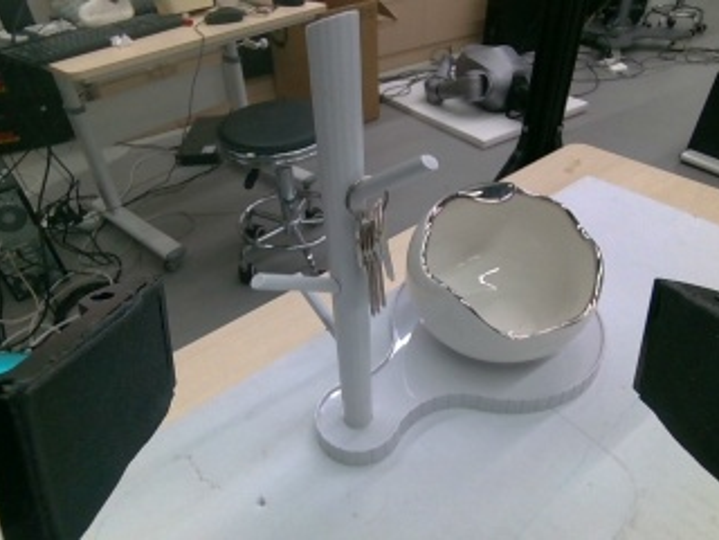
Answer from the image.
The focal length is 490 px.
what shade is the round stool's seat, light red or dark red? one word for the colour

Black

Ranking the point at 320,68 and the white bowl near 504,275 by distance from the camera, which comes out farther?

the white bowl near 504,275

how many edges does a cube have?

A cube has 12 edges.

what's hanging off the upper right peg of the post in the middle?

a bunch of keys

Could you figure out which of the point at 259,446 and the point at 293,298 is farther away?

the point at 293,298

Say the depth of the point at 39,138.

about 2290 millimeters

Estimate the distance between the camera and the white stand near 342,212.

about 219 millimeters

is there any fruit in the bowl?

no, it's empty

